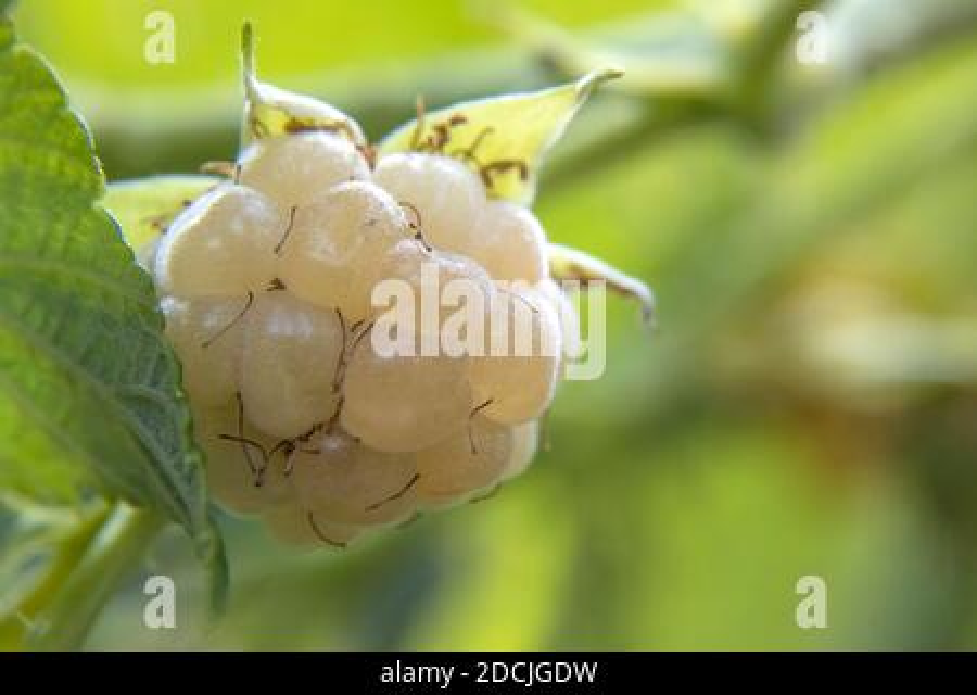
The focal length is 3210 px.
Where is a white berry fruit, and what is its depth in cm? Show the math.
Location: (331, 326)
Edges: (205, 196), (517, 474)
Apparent size = sqrt((517 - 205)^2 + (474 - 196)^2) = 418 px
Physical size ≈ 1.9 cm
Distance from the camera = focal length * physical size / apparent size = 3210 * 1.9 / 418 = 14.6 cm
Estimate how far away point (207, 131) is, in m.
0.194
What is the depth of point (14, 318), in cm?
14.6
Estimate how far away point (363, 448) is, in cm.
14.5
